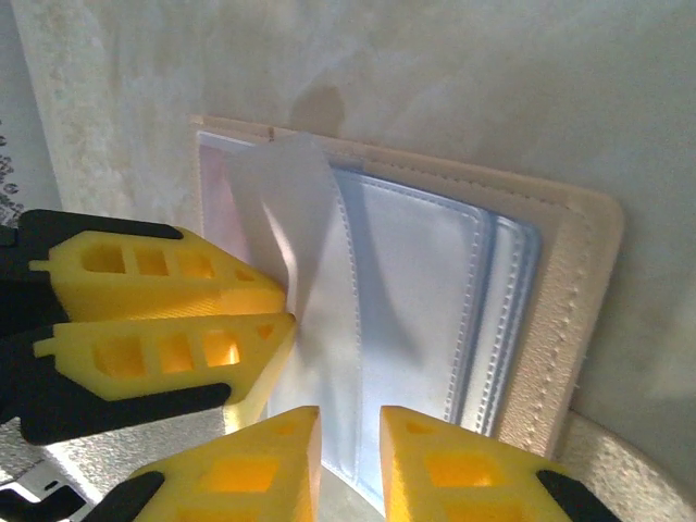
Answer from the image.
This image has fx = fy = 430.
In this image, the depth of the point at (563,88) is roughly 7.0 cm.
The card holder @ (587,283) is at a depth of 7.3 cm.
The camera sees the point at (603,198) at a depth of 6.9 cm.
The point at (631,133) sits 6.5 cm from the camera.
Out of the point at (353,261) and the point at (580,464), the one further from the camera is the point at (353,261).
